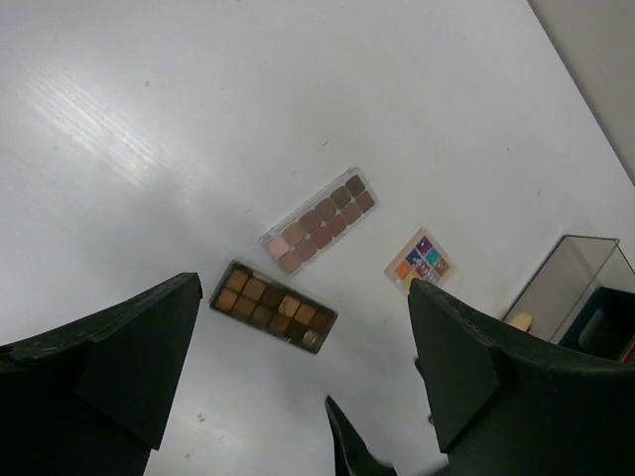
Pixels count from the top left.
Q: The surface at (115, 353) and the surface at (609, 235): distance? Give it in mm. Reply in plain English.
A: Going straight from the surface at (115, 353) to the surface at (609, 235) covers 702 millimeters.
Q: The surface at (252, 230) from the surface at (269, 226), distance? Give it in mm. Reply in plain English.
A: As the crow flies, the surface at (252, 230) to the surface at (269, 226) is 17 millimeters.
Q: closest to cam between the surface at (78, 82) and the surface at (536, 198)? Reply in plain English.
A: Between the surface at (78, 82) and the surface at (536, 198), the lens is nearest to the surface at (78, 82).
